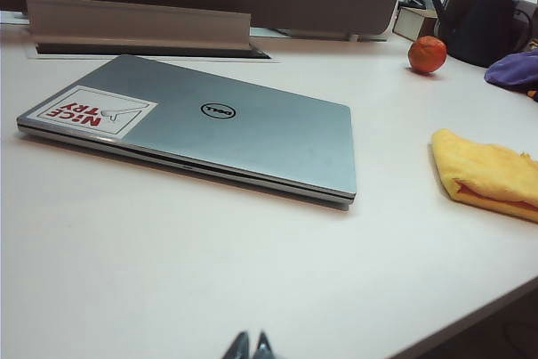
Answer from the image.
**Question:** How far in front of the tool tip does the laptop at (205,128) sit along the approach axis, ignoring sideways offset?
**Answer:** Roughly 0.338 m ahead of the tips.

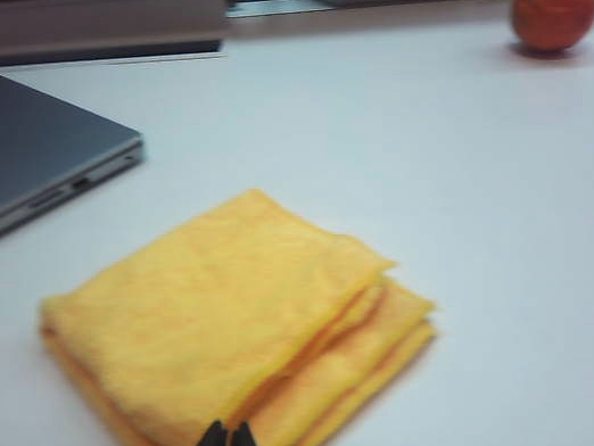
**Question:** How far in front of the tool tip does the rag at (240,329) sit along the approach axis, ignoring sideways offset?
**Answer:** Roughly 0.124 m ahead of the tips.

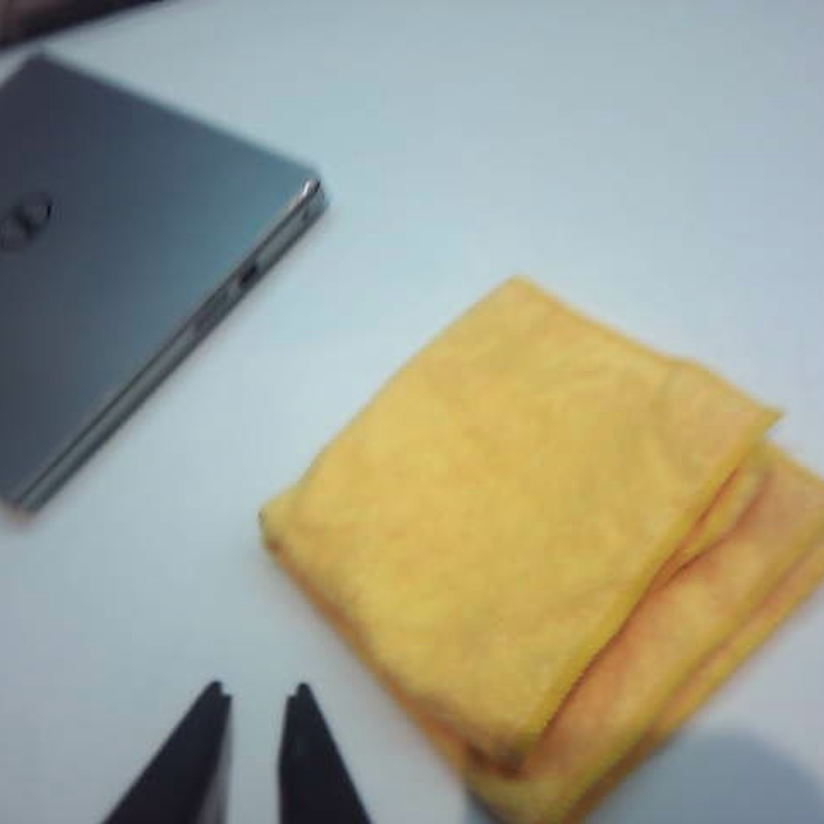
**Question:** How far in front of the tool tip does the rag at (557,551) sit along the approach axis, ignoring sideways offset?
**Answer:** Roughly 0.135 m ahead of the tips.

